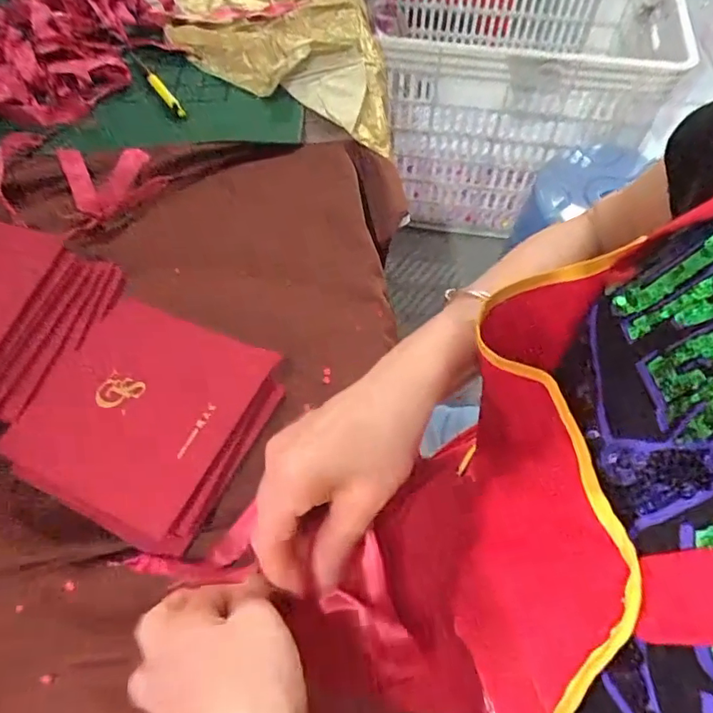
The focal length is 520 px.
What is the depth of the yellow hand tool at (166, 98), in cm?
54.7
